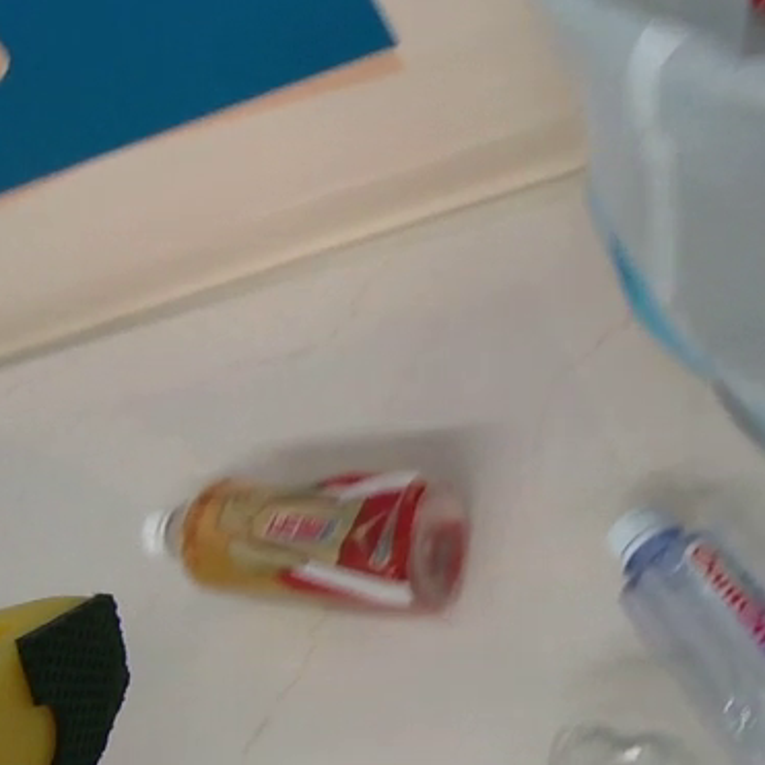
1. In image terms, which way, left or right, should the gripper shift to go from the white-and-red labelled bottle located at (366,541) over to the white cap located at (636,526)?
Right.
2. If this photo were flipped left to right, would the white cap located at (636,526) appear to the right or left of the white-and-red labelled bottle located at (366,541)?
Left.
